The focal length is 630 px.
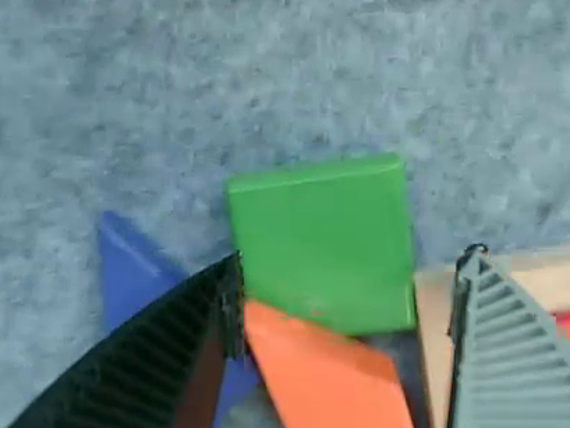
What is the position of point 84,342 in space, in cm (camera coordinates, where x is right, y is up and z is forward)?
(-4.4, -2.8, 13.8)

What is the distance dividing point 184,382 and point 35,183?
0.06m

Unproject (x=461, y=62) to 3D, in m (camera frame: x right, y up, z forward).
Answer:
(0.035, 0.030, 0.123)

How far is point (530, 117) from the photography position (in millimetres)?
126

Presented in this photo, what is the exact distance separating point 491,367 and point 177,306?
51 millimetres

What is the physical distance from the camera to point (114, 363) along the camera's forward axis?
0.312ft

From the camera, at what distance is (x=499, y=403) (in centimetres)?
8.2

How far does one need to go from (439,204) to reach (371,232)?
18 mm

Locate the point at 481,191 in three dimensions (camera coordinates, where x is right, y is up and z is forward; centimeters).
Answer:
(4.0, 0.5, 13.0)

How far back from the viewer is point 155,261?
0.13 m

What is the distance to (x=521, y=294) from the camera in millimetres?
105

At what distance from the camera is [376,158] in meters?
0.12

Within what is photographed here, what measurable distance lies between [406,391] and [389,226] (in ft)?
0.14

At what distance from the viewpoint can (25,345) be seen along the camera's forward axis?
13.8cm

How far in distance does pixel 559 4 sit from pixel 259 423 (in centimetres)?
10.7

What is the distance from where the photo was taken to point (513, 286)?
0.352 feet

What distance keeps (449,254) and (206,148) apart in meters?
0.06

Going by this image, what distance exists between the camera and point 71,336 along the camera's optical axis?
0.451 feet
